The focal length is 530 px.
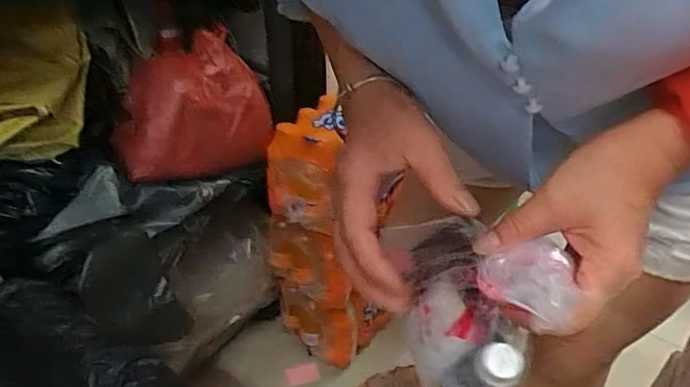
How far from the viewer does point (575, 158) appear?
0.960 feet

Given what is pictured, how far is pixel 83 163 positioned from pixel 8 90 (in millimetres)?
115

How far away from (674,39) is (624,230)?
0.324 feet

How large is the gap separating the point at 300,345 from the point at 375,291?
0.88 metres

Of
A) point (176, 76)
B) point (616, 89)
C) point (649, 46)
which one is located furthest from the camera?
point (176, 76)

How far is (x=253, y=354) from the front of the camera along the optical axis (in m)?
1.05

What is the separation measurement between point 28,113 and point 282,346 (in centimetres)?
71.8

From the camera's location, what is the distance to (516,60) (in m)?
0.26

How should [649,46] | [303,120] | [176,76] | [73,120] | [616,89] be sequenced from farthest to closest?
[303,120]
[176,76]
[73,120]
[616,89]
[649,46]

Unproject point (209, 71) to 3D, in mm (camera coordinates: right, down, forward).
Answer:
(-189, -171, 737)

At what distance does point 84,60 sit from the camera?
658 millimetres

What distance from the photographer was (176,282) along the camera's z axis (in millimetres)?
873

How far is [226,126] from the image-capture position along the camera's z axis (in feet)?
2.56

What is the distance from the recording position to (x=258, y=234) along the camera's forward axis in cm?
99.9

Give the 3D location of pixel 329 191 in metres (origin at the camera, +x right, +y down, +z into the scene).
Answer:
(-0.025, -0.003, 0.813)

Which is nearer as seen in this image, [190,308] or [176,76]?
[176,76]

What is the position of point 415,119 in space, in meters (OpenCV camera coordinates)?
(0.044, -0.046, 0.325)

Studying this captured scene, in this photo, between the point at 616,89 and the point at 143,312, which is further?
the point at 143,312

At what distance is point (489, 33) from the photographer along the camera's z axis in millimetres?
251

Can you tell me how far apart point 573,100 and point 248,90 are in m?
0.59

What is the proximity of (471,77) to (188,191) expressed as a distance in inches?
22.52

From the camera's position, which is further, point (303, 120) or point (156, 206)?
point (303, 120)

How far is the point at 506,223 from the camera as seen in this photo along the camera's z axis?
12.19 inches
